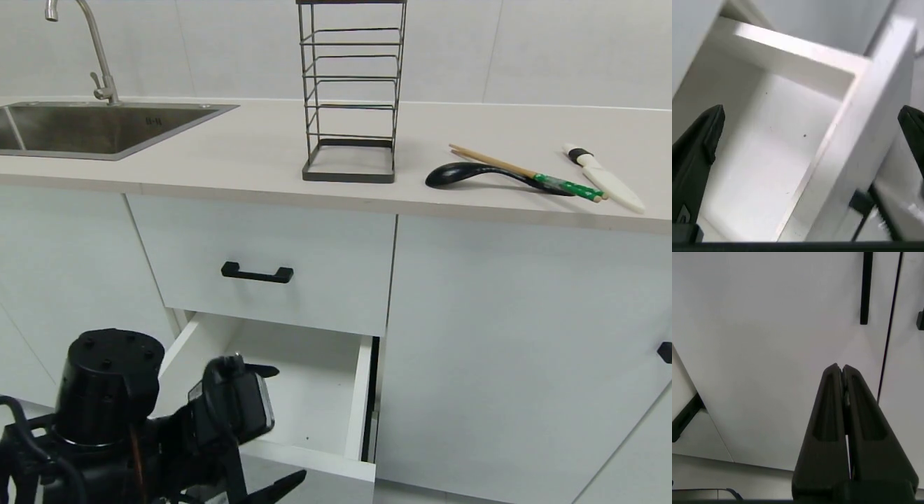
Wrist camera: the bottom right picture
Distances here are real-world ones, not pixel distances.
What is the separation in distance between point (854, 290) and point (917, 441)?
33.9 cm

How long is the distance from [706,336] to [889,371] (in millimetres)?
315

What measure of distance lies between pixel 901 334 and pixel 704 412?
466mm

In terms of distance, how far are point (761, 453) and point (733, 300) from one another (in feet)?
1.36

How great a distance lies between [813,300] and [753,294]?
0.291ft

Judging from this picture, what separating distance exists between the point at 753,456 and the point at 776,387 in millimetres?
290

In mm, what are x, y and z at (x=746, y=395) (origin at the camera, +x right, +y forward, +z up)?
(-104, 488, -37)

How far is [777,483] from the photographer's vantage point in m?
0.72

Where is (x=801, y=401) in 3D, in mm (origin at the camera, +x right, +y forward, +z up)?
(7, 457, -47)

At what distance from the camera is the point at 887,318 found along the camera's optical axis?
1.012ft

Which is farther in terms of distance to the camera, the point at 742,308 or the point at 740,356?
the point at 740,356

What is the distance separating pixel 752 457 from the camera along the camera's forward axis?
0.65 meters

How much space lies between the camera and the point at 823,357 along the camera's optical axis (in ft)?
1.24

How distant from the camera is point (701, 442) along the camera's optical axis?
66.4cm

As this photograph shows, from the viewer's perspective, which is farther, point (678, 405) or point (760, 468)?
point (760, 468)

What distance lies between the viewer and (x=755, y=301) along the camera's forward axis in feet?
1.14

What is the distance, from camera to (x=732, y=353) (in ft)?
1.39

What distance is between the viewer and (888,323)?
312 millimetres

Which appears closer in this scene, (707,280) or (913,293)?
(913,293)

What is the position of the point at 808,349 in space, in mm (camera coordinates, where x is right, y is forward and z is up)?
(17, 376, 46)

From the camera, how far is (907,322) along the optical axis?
0.30 metres

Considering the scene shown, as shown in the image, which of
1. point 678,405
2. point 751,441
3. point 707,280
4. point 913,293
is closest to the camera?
point 913,293

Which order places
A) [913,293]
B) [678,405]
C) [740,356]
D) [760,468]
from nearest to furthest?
[913,293] < [740,356] < [678,405] < [760,468]
